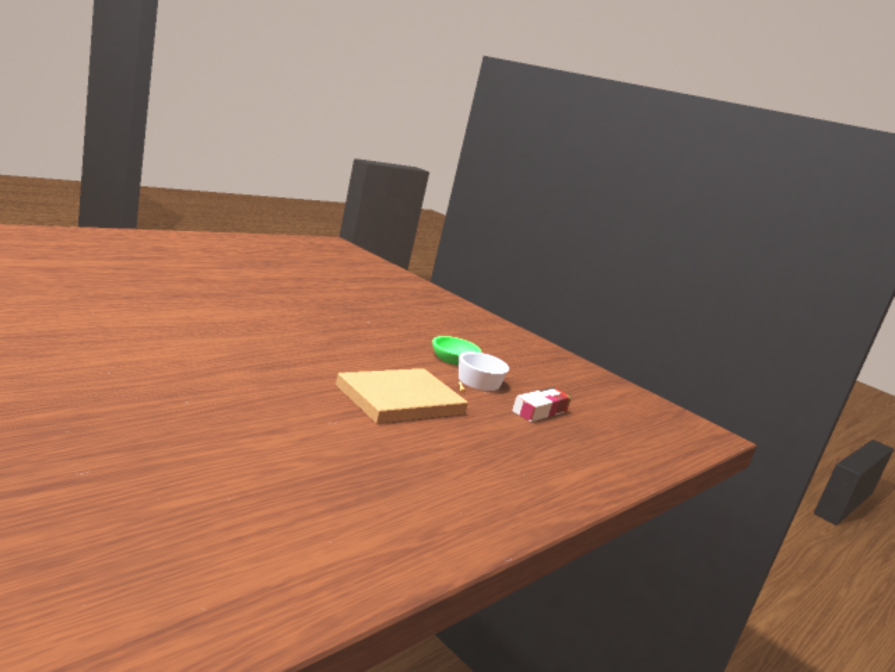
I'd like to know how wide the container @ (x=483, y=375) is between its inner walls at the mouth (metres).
0.05
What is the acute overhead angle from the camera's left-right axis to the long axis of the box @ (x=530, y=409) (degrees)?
46
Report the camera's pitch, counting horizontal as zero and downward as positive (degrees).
18
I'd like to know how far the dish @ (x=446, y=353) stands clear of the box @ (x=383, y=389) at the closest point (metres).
0.06
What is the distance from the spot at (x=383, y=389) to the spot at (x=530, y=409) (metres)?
0.14
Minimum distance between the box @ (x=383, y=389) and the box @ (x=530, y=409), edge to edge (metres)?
0.06
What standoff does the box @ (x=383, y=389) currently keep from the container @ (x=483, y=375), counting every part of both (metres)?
0.04
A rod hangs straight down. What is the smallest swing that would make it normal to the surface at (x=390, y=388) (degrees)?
0
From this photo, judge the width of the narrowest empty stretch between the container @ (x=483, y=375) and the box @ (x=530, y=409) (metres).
0.04
